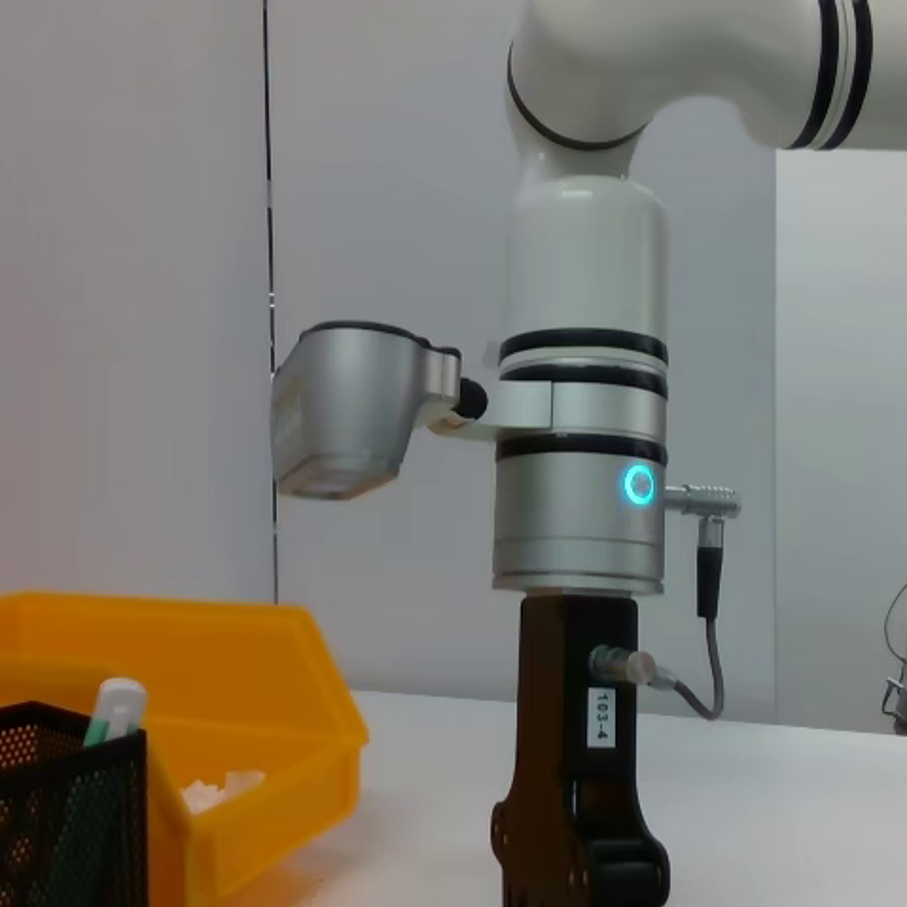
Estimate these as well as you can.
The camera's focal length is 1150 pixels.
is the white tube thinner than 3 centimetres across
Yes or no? Yes.
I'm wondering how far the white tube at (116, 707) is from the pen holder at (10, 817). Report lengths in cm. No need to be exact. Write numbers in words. Five centimetres.
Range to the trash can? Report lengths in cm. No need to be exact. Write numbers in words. Fifty-nine centimetres.
